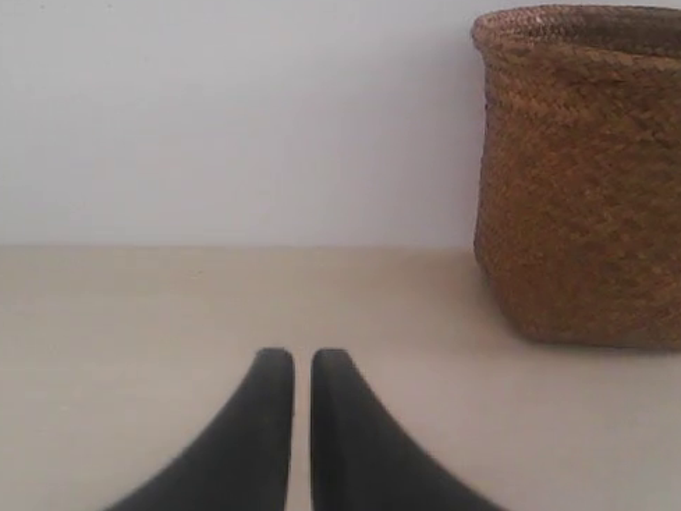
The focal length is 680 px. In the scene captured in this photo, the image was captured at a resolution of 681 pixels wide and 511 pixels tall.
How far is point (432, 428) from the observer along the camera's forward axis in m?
0.445

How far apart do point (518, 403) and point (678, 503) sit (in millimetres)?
109

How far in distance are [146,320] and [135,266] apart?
10.6 cm

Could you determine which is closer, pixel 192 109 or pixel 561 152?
pixel 561 152

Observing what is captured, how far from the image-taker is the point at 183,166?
653 mm

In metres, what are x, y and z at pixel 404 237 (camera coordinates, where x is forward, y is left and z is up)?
(0.695, -0.065, 0.018)

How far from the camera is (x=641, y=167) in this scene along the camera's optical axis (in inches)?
17.43

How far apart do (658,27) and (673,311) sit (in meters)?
0.261

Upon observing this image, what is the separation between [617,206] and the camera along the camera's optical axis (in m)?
0.461

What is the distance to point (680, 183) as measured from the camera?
445 millimetres

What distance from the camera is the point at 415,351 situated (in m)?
0.525

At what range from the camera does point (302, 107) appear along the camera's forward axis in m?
0.632

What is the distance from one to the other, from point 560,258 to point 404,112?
21.8 centimetres

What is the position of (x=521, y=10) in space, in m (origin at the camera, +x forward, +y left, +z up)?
(0.593, -0.155, 0.210)

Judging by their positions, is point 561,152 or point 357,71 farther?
point 357,71

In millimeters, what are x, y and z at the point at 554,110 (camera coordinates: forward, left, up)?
(456, -140, 95)

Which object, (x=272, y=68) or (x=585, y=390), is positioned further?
(x=272, y=68)

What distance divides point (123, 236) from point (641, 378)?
0.481 m

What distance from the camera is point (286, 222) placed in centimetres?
68.2

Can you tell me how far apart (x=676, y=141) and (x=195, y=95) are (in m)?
0.397

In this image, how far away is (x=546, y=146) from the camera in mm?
473
